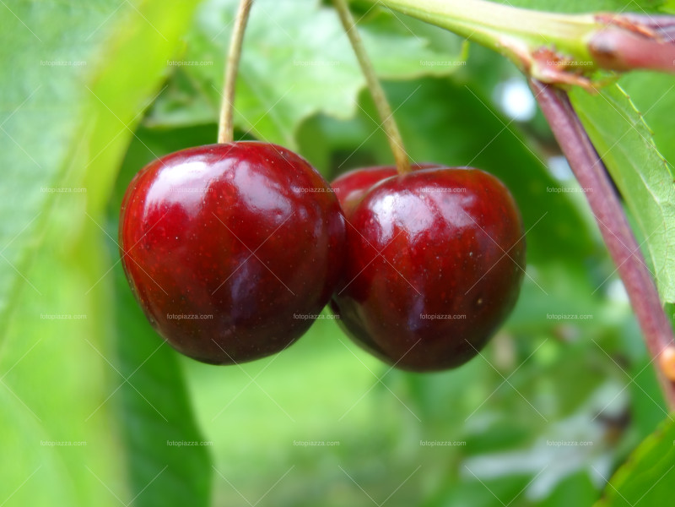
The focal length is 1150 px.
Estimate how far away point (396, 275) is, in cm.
12.3
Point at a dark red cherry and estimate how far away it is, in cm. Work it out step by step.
Pixel: (230, 248)
Endpoints: (119, 237), (342, 258)
Apparent size = √((342 − 119)² + (258 − 237)²) = 224 px
Actual size ≈ 2.3 cm
Distance = focal length × actual size / apparent size = 1150 × 2.3 / 224 = 11.8 cm
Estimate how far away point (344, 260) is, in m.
0.125
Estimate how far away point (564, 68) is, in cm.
10.7
